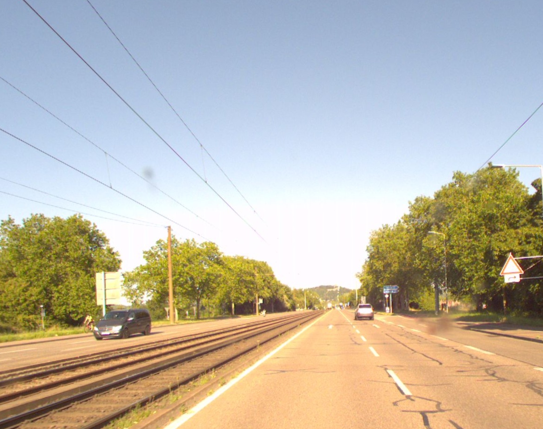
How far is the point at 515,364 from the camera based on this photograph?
9936 millimetres

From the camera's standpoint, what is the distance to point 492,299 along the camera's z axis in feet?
176

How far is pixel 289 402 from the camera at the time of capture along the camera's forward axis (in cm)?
671

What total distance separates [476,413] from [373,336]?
617 inches

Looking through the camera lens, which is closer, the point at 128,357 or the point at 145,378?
the point at 145,378

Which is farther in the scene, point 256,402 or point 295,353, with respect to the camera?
point 295,353

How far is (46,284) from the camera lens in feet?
204

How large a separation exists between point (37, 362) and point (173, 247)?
55343mm

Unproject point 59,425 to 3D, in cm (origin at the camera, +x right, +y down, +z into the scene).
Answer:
(-315, 313, 679)

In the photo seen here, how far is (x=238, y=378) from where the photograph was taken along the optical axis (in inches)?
370

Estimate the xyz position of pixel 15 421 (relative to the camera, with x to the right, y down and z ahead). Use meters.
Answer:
(-3.78, 3.06, 6.83)

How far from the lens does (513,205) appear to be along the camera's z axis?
35973mm

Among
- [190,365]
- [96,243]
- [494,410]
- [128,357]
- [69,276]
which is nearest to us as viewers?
[494,410]

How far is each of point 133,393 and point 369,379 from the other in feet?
15.7

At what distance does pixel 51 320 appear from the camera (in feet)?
203

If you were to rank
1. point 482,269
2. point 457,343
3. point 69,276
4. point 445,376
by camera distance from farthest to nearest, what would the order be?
point 69,276, point 482,269, point 457,343, point 445,376

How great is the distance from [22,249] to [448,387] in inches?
2553

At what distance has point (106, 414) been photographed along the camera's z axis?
7.34 m

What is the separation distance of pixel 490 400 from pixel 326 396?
2.62m

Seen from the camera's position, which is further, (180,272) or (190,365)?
(180,272)

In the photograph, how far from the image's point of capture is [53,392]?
9.01m

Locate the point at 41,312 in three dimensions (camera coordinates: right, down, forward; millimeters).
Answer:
(-26842, 11781, 56371)

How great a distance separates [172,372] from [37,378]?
345cm
